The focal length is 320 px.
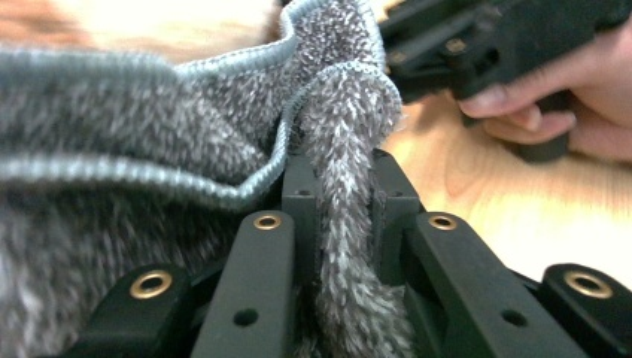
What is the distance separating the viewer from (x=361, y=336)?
74 mm

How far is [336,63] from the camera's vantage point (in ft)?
0.381

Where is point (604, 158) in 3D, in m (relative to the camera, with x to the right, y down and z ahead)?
(0.180, -0.013, 0.201)

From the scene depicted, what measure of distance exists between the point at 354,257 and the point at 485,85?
9.0 centimetres

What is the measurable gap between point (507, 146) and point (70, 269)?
222 millimetres

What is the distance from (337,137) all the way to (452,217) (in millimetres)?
39

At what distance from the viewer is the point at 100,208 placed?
71 mm

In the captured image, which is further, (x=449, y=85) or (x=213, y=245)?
(x=449, y=85)

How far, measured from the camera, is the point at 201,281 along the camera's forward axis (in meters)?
0.069

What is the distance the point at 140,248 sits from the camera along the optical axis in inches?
3.08

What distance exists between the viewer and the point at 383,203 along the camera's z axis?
0.270ft

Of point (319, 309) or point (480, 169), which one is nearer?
point (319, 309)

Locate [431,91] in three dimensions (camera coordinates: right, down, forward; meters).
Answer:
(0.047, -0.035, 0.131)

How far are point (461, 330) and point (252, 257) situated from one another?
0.039 metres

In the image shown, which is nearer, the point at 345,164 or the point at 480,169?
the point at 345,164

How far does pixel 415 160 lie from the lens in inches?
7.57

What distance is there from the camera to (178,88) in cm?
7.4

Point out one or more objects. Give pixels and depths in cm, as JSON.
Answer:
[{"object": "fuzzy grey cloth", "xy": [224, 127], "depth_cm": 8.7}]
